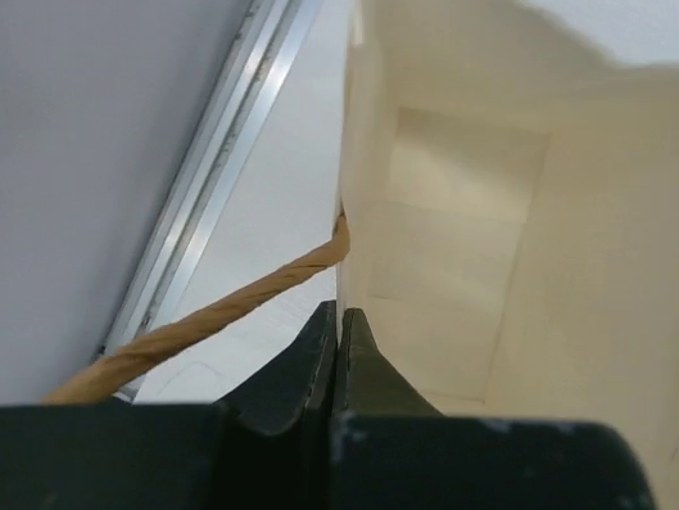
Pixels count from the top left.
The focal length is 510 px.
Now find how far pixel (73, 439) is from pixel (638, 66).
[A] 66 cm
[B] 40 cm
B
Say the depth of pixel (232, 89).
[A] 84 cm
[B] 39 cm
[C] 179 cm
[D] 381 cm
B
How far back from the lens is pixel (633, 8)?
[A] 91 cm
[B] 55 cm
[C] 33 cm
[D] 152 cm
C
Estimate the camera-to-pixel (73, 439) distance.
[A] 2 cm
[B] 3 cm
B
